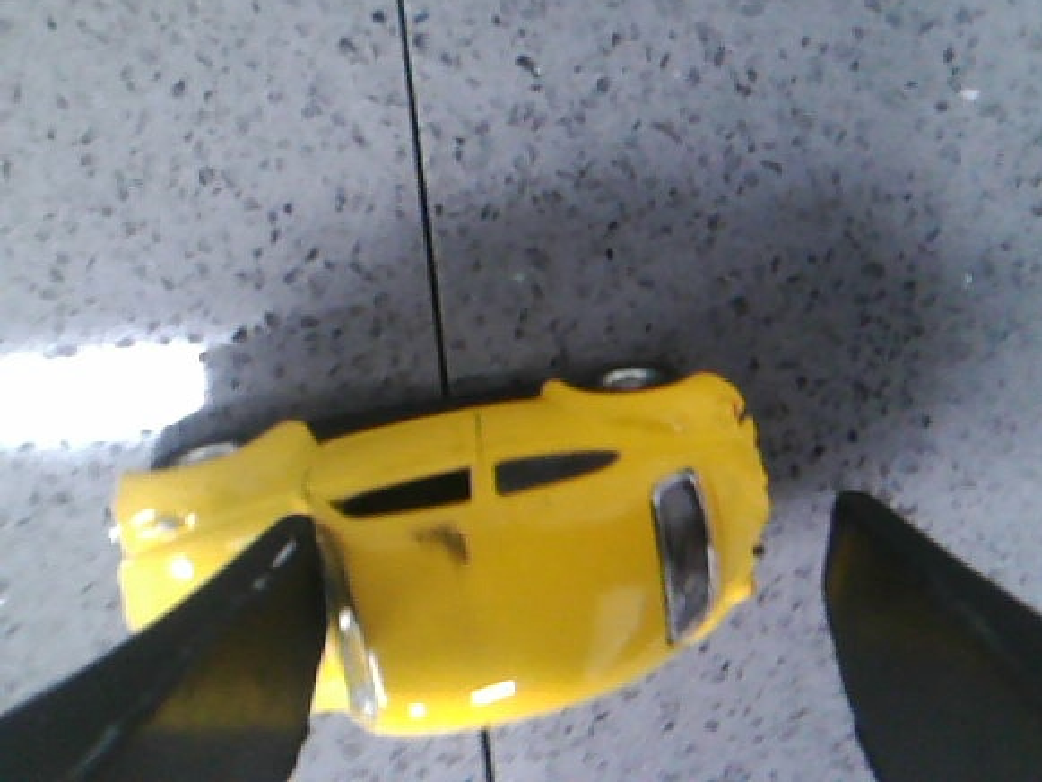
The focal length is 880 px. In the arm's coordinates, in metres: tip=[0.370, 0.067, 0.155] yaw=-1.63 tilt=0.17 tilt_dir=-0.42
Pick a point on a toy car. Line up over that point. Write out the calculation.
Toy car: pixel (531, 549)
Going straight down, the gripper lands at: (591, 573)
Error right in the picture: about -0.008 m
Error up in the picture: about 0.005 m
Picture right, in the arm's axes = (cos(yaw), sin(yaw)) = (cos(-1.63), sin(-1.63)) = (-0.059, -0.998)
Picture up, in the arm's axes = (-sin(yaw), cos(yaw)) = (0.998, -0.059)
Move = error right * picture right + error up * picture up = -0.008 * (-0.059, -0.998) + 0.005 * (0.998, -0.059) = (0.005, 0.008) m
New position = tip + move = (0.370, 0.067) + (0.005, 0.008) = (0.375, 0.075) m
Distance to move = sqrt(0.005^2 + 0.008^2) = 0.009 m
Already lined up (within 0.02 m)? 0.009 < 0.02, so yes
